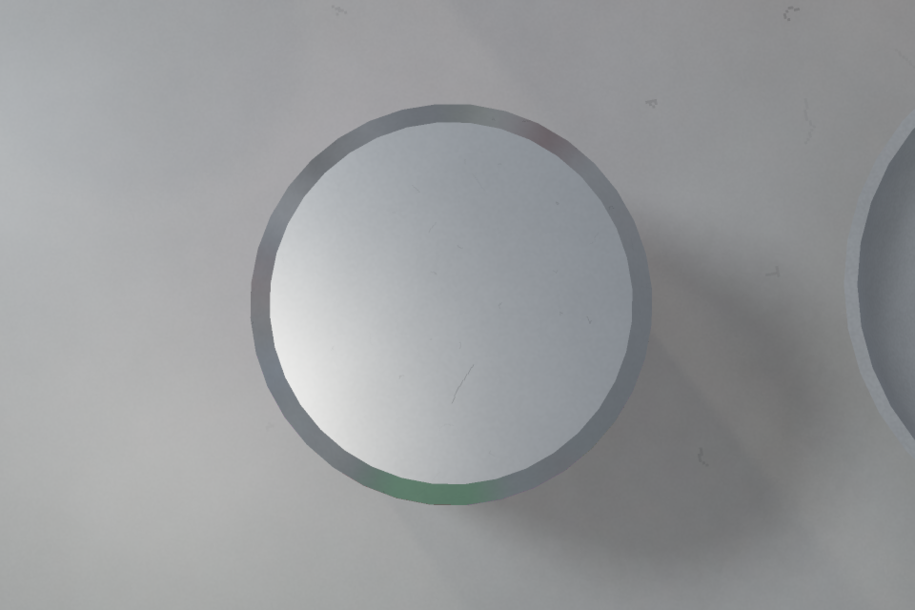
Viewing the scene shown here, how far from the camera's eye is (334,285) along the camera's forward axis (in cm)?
33.2

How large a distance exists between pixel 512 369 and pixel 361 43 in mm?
141

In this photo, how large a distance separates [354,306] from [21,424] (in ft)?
0.465

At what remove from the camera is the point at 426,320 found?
0.332 metres

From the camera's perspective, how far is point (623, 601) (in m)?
0.439

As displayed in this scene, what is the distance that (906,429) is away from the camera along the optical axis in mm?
407

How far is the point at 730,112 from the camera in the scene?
44.5 cm

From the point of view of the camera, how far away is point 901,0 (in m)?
0.446

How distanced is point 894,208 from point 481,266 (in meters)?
0.136

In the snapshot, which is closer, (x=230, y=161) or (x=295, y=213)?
(x=295, y=213)

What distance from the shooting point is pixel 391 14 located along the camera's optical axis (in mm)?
446

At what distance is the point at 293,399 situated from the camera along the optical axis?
33.2cm

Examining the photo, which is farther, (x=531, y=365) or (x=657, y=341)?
(x=657, y=341)

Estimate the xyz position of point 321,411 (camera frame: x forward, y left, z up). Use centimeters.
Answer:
(33.1, 2.5, -1.9)

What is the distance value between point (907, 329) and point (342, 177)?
0.164 metres

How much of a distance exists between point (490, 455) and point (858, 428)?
0.143m

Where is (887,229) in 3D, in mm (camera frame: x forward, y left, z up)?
(426, -100, 18)

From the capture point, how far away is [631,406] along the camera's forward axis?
44.1 centimetres

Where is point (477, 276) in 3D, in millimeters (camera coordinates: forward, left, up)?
(332, -4, 5)

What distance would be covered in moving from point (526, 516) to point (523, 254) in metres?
0.123

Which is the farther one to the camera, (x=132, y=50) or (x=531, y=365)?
(x=132, y=50)
